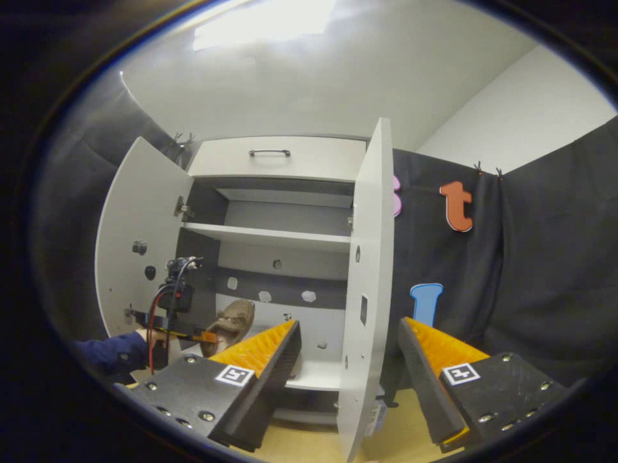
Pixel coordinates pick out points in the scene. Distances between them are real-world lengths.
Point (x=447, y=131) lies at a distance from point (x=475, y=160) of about 62.0 centimeters.
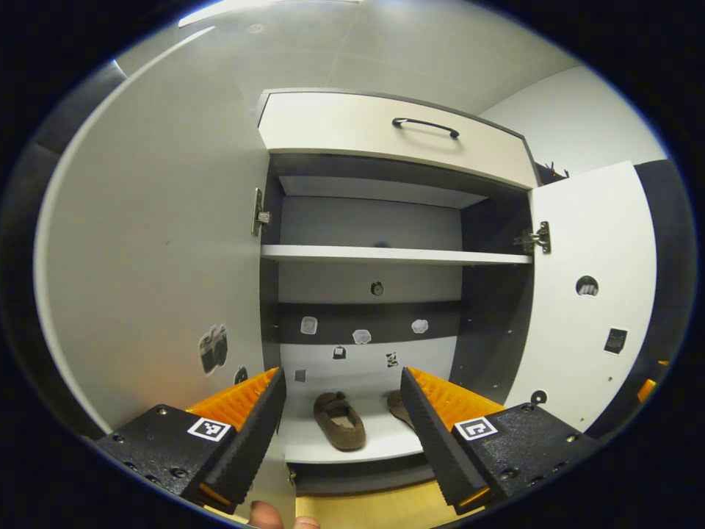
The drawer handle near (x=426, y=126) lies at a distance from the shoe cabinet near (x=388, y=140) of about 8.6 centimeters.
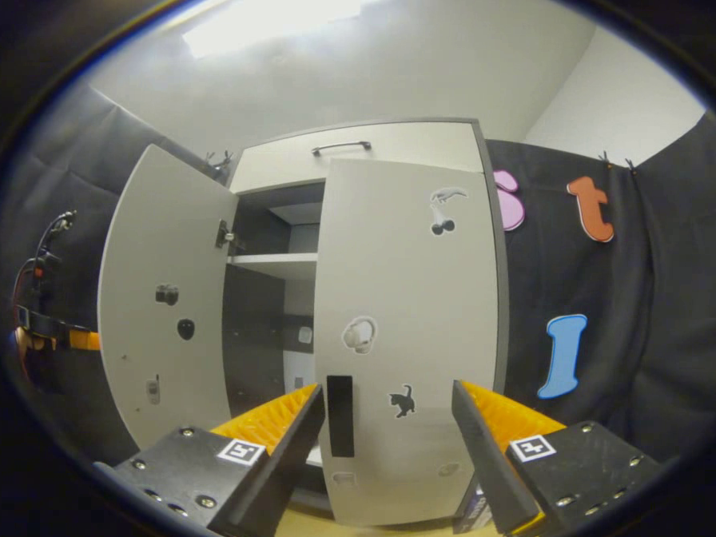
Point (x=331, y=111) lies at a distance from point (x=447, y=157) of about 155.5 centimeters.
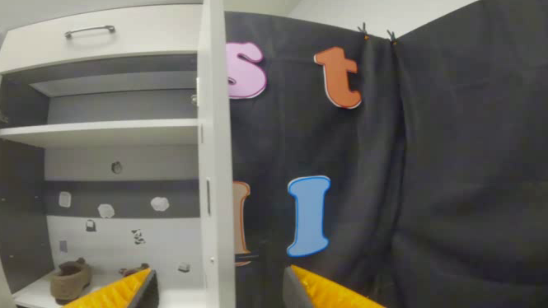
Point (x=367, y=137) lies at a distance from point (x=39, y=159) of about 101.8 centimeters.
